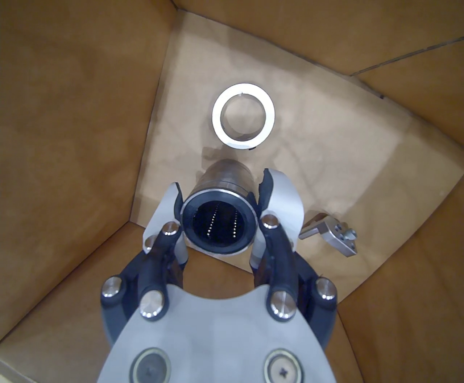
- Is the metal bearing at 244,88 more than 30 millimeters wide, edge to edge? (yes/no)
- Yes
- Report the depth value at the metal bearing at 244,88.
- It's roughly 12.6 centimeters from the lens.
